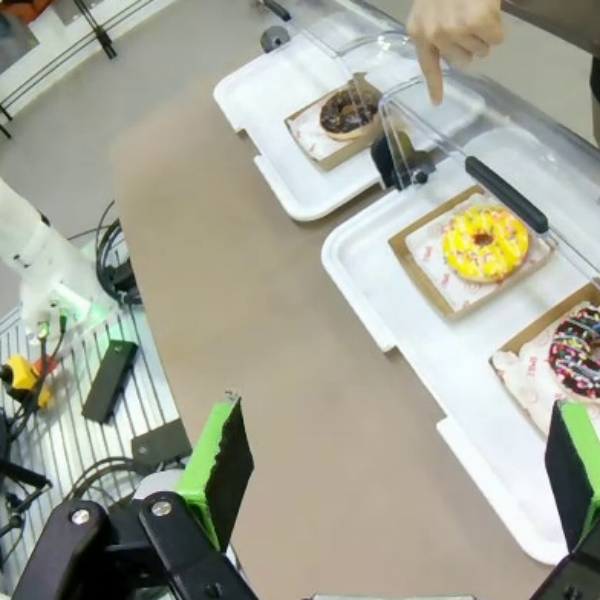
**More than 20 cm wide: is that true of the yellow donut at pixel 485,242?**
no

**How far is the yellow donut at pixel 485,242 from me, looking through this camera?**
approx. 588 mm

